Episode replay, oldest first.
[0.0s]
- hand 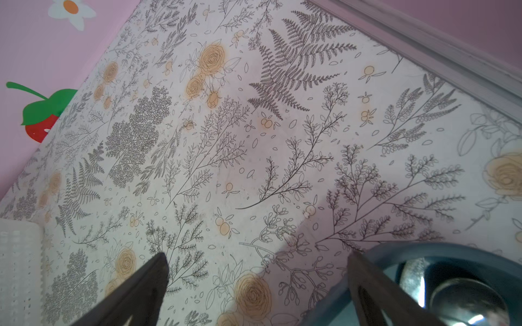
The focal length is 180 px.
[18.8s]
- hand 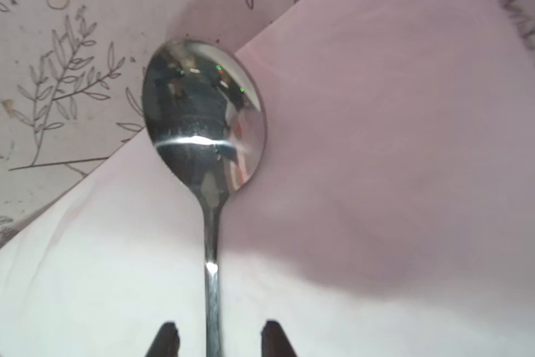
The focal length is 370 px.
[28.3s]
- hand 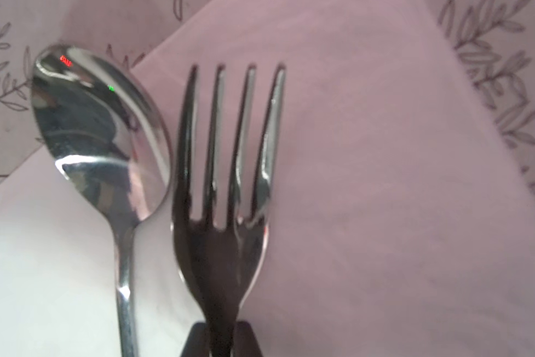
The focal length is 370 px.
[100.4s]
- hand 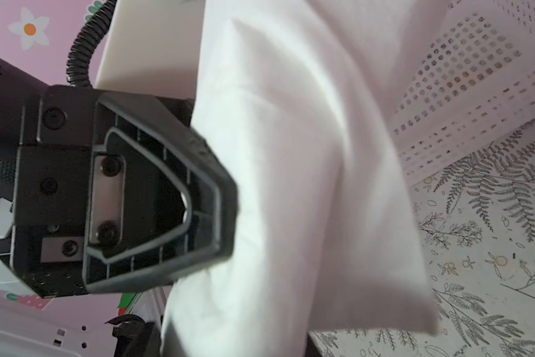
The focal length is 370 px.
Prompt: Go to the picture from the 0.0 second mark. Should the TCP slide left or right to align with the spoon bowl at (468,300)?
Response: Right.

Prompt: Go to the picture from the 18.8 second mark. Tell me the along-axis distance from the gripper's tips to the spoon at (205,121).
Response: ~0.022 m.

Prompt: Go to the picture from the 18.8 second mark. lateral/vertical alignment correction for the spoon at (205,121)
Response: 0.003 m to the left; 0.049 m up.

